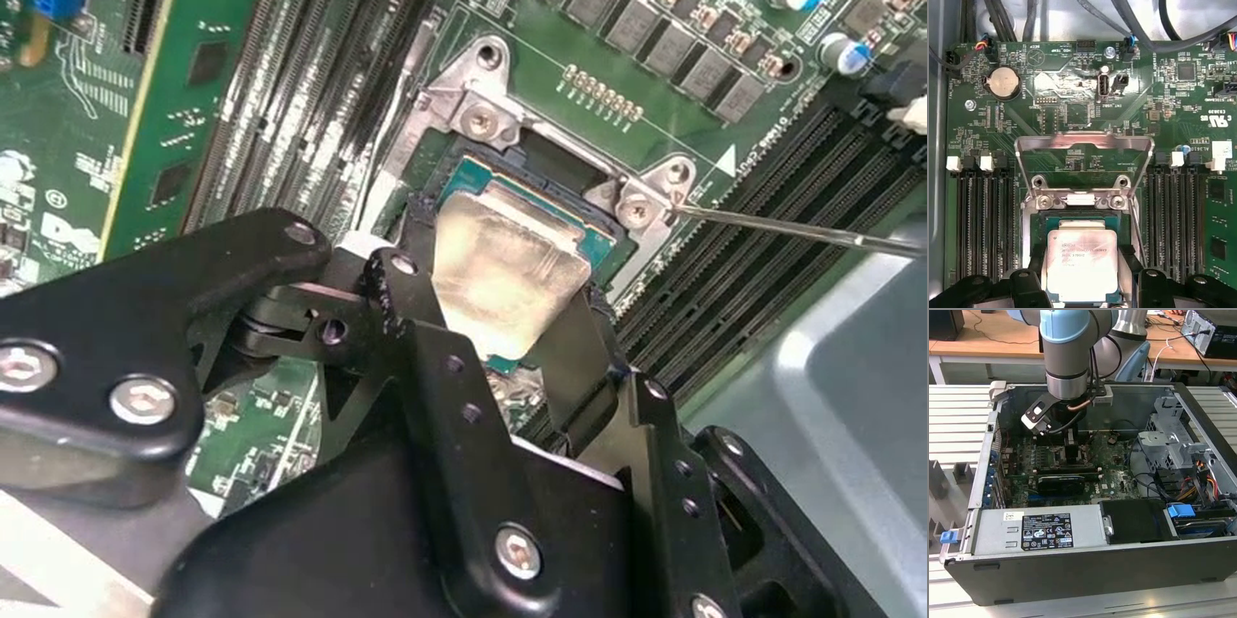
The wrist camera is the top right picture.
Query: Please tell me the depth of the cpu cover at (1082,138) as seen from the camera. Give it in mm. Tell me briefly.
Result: From where the picture was taken, the cpu cover at (1082,138) is about 170mm away.
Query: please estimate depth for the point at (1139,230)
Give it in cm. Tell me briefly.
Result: The point at (1139,230) is at a depth of 16.6cm.
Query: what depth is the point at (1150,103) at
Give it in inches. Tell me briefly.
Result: The distance between the lens and the point at (1150,103) is 6.8in.
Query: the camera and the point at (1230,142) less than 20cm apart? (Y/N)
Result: Y
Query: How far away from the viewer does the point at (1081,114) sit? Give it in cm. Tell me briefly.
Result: The camera sees the point at (1081,114) at a depth of 17.1cm.
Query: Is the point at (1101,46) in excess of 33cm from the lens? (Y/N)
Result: N
